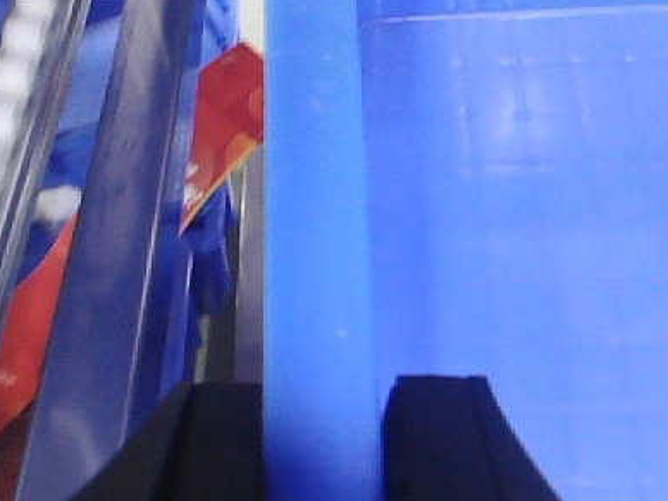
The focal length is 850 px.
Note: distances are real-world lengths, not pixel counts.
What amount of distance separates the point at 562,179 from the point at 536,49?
0.172 feet

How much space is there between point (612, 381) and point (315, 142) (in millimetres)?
184

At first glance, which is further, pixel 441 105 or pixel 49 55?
pixel 49 55

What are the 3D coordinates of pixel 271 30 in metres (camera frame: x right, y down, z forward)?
(-0.011, -0.040, 0.153)

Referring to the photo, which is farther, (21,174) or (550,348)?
(21,174)

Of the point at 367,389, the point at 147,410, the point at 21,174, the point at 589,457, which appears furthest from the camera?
the point at 21,174

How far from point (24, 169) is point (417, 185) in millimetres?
251

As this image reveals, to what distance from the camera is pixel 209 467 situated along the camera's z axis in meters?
0.10

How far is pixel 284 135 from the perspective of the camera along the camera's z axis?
12.3cm

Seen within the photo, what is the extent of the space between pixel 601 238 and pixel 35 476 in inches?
8.35

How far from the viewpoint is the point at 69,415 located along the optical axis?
1.036ft

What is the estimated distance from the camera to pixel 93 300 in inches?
13.69

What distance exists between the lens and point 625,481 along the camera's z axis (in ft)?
0.87

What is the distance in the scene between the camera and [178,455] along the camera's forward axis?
0.10 m

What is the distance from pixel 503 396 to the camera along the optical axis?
0.928 ft

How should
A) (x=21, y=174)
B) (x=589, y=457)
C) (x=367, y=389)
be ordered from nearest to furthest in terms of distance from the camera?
(x=367, y=389) → (x=589, y=457) → (x=21, y=174)

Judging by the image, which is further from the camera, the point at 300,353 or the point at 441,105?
the point at 441,105

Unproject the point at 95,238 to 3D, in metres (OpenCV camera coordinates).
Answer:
(-0.104, -0.005, 0.369)

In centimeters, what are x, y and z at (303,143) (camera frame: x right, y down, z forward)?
(-0.4, -1.5, 12.0)

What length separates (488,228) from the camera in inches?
11.84

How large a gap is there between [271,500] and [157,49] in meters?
0.40

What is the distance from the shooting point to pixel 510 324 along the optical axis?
11.15 inches

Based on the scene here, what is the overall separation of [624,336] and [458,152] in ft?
0.28
